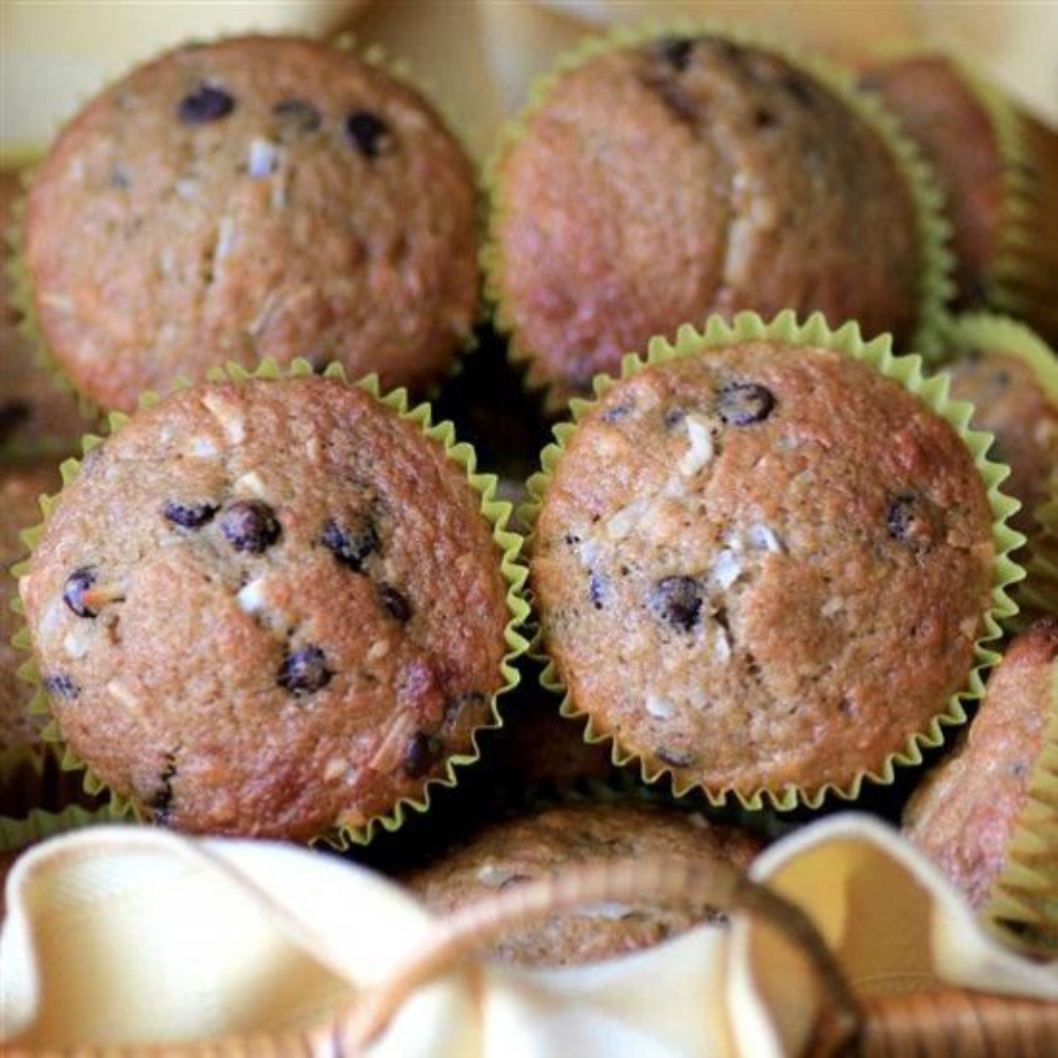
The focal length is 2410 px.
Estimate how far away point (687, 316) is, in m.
0.381
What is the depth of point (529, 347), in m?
0.385
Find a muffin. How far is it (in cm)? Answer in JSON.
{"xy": [272, 610], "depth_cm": 32.0}
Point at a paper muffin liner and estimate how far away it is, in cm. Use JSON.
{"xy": [487, 512], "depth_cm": 34.2}
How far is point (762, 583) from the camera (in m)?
0.324
